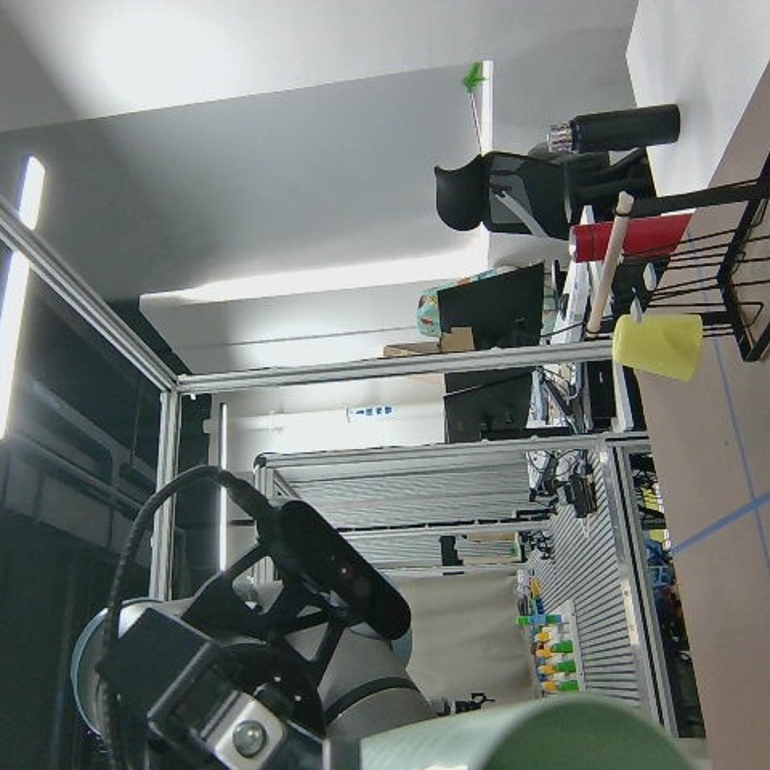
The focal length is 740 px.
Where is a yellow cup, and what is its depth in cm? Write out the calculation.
Position in the image: (664, 344)
Endpoints: (656, 373), (658, 315)
Size in the image = √((658 - 656)² + (373 - 315)²) = 58 px
True size ≈ 6.6 cm
Distance = focal length · true size / size in the image = 740 · 6.6 / 58 = 84.2 cm
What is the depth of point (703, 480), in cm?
109.1
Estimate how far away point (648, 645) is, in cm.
173.5
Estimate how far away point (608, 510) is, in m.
1.93
